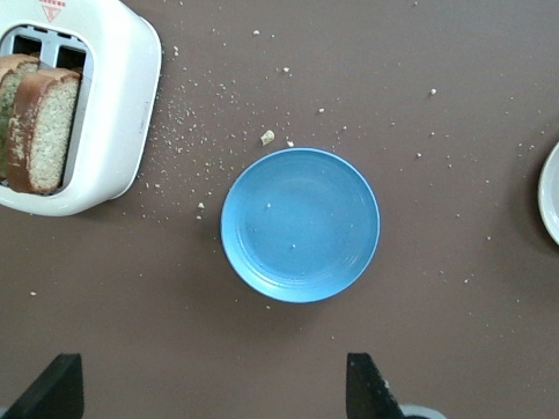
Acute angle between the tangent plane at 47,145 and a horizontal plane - 87°
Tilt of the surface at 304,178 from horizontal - 9°
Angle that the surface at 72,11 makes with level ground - 3°
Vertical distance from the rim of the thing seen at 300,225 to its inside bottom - 1.9cm
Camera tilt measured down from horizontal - 78°
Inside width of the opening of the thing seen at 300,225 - 18.5cm
